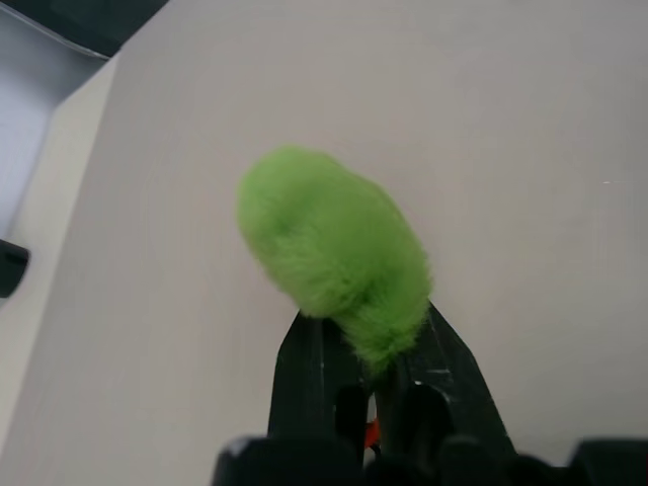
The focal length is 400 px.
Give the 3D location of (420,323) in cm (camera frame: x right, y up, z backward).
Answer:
(1.6, -1.3, -6.7)

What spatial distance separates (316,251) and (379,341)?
1.8cm

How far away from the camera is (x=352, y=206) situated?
6.8cm

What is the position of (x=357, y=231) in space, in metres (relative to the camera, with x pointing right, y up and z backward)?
(0.006, 0.002, -0.066)

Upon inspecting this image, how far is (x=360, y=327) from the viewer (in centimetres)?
6.4

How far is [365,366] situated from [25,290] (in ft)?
1.802

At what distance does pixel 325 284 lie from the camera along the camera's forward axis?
6.3 centimetres

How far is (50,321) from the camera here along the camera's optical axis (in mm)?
400

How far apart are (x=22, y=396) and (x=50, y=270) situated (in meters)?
0.140

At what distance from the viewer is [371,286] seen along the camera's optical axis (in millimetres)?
65

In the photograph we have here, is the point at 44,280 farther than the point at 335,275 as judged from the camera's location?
Yes

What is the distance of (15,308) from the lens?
47.3 centimetres

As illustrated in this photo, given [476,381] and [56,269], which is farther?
[56,269]

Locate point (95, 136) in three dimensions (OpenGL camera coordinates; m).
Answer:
(-0.306, 0.146, -0.528)

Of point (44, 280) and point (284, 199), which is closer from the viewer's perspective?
point (284, 199)

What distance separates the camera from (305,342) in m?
0.065

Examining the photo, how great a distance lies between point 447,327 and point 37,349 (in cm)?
45.5

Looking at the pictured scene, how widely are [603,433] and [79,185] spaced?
56.1 centimetres

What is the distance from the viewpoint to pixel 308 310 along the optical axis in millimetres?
66

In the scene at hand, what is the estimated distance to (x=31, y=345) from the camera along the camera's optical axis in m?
0.407
